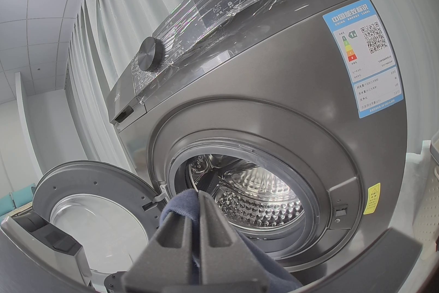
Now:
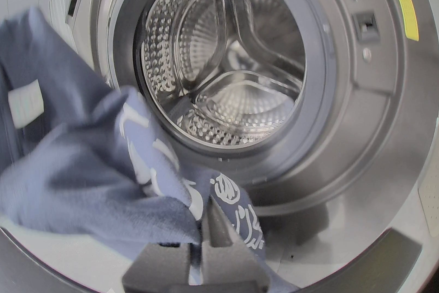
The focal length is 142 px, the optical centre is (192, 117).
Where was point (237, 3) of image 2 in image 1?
hidden
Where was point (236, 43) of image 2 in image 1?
hidden
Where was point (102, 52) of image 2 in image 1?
[158, 168]
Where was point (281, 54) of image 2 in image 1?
hidden
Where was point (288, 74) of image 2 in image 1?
hidden
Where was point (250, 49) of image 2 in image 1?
hidden
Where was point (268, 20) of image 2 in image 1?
hidden
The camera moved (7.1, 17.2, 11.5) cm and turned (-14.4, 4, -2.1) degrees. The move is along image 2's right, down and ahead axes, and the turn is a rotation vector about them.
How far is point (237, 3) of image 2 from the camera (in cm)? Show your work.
Match in image 1: hidden, so can't triangulate
Depth by eye ≈ 31.2 cm
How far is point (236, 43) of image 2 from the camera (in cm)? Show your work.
Match in image 1: hidden, so can't triangulate
Depth by eye ≈ 35.7 cm
